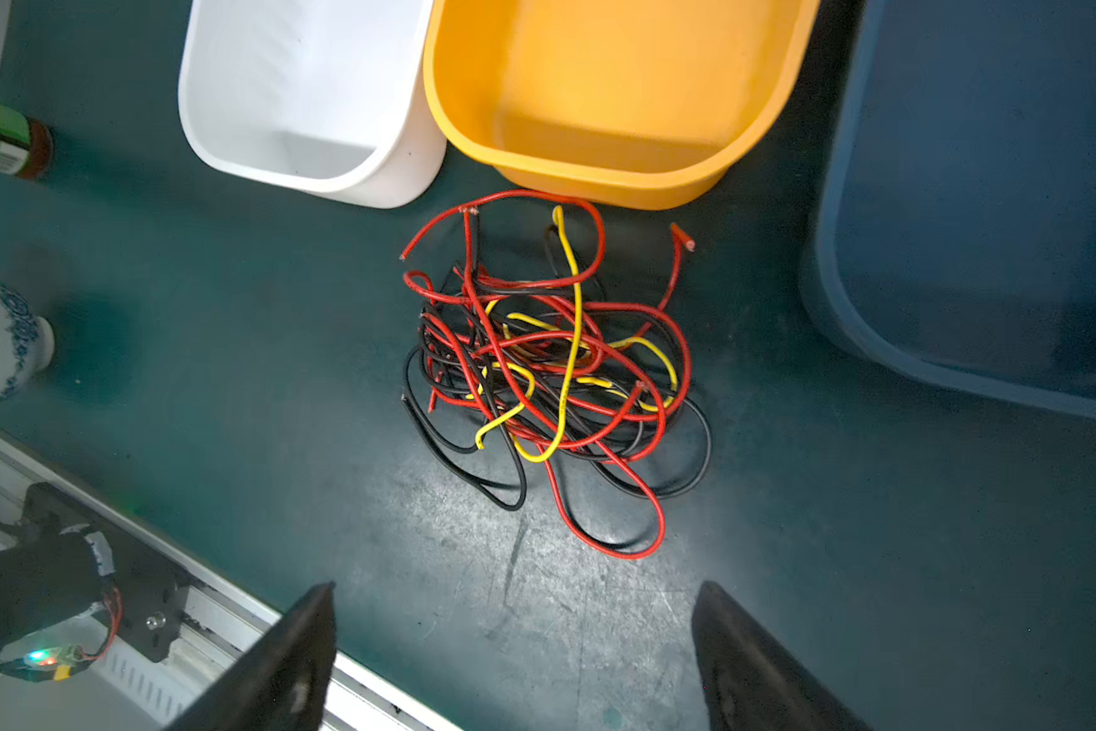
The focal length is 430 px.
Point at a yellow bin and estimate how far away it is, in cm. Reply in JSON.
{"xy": [610, 99], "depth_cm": 24.4}
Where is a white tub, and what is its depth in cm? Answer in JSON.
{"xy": [301, 99], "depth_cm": 31.0}
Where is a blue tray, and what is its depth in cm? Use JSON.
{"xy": [951, 265], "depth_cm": 19.6}
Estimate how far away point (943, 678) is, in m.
0.20
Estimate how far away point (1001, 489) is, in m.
0.19
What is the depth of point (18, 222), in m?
0.41
